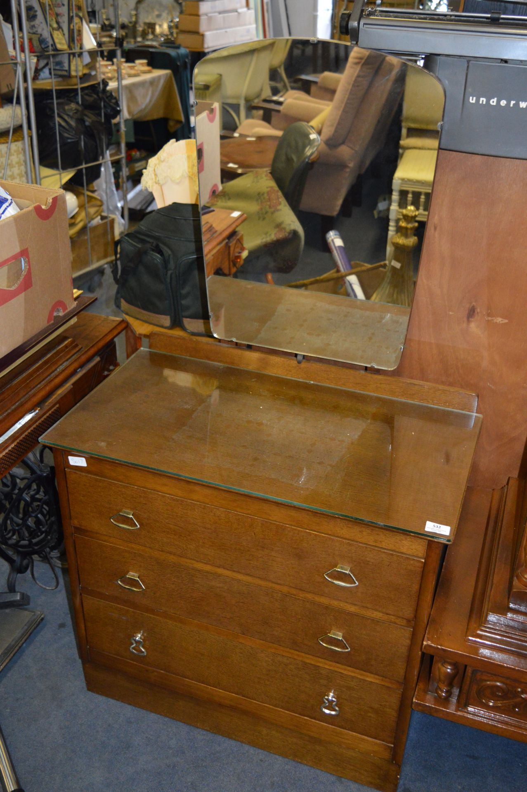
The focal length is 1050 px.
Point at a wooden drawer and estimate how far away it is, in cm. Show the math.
Location: (249, 545)
Opposite edges: (69, 496), (416, 591)
Size in the image = √((416 - 69)² + (591 - 496)²) = 360 px
Actual size ≈ 70.2 cm
Distance from the camera = focal length · actual size / size in the image = 1050 · 70.2 / 360 = 204.8 cm
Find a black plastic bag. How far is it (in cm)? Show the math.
Location: (75, 128)
Opposite edges: (71, 181), (86, 86)
Size in the image = √((86 - 71)² + (181 - 86)²) = 96 px
Actual size ≈ 37.2 cm
Distance from the camera = focal length · actual size / size in the image = 1050 · 37.2 / 96 = 406.9 cm
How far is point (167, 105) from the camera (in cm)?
569.5
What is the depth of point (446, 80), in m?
1.932
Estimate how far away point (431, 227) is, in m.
2.090
